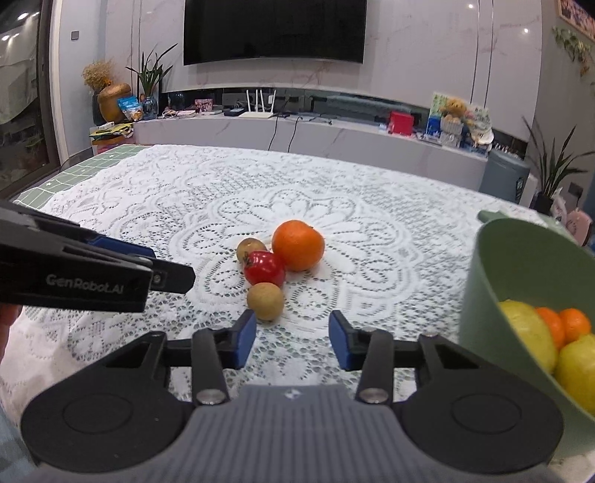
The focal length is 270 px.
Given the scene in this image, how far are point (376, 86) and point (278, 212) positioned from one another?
156.6cm

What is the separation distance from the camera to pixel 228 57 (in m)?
1.483

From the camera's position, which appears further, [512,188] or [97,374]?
[512,188]

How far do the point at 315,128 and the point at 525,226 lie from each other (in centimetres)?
145.2

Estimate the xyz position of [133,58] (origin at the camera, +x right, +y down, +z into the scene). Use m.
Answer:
(-1.358, -1.634, 1.652)

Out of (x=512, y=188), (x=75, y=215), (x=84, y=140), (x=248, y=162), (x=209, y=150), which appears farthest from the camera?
(x=84, y=140)

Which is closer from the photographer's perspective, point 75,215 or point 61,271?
point 61,271

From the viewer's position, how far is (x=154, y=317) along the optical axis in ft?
0.620

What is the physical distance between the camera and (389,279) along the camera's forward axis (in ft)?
0.785

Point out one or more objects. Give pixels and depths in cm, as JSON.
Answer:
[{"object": "red tomato-like fruit", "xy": [265, 268], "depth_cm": 20.5}, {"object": "green bowl", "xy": [483, 282], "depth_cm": 11.3}, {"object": "green mat", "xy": [100, 164], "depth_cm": 52.6}]

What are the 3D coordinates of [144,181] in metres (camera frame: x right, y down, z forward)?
(-0.249, -0.115, 0.411)

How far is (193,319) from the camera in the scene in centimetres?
19.2

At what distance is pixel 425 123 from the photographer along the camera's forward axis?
1496mm

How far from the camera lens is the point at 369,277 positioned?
24.1 cm

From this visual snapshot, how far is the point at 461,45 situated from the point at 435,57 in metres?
0.212

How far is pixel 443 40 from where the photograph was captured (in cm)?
113.1

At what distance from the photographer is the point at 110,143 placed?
170.6cm

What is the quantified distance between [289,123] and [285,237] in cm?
145.1
